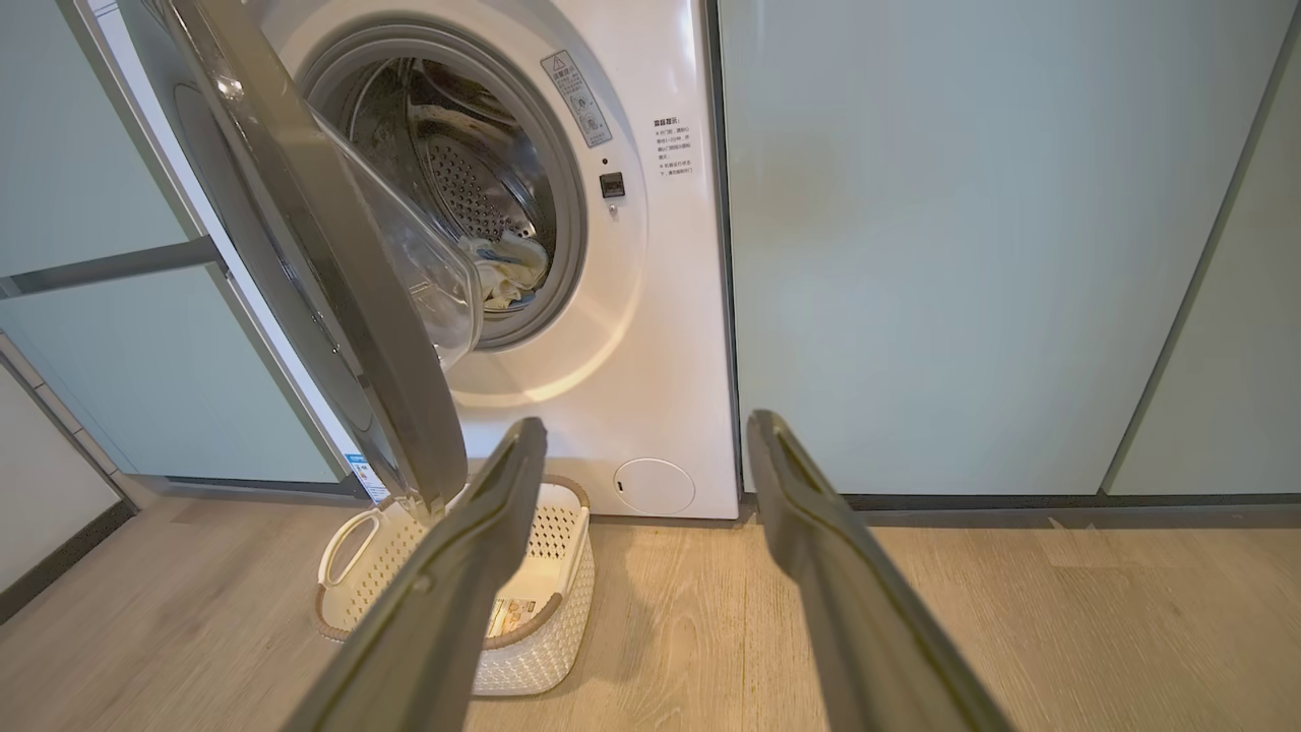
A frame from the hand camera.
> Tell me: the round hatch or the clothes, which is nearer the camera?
The clothes
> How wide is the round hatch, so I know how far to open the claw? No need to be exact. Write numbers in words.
Four inches
